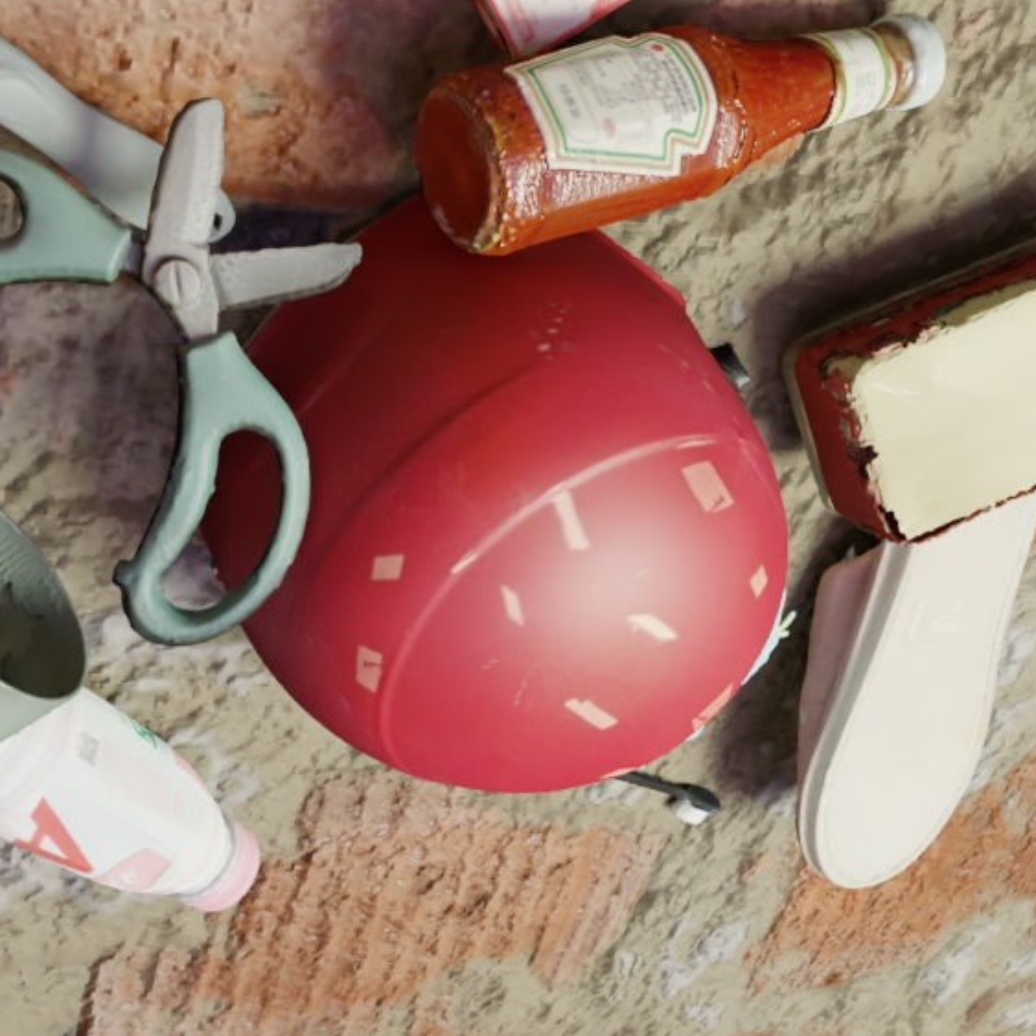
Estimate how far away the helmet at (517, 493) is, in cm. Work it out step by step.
Opposite edges: (419, 198), (419, 777)
True size: about 20.7 cm
Size in pixels = 777 - 198 = 579 px
Focal length: about 1690 px
Distance from the camera = focal length * true size / size in pixels = 1690 * 20.7 / 579 = 60.4 cm
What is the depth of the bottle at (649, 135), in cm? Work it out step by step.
Opposite edges: (418, 178), (946, 54)
True size: about 18.5 cm
Size in pixels = sqrt((946 - 418)^2 + (178 - 54)^2) = 542 px
Distance from the camera = focal length * true size / size in pixels = 1690 * 18.5 / 542 = 57.7 cm
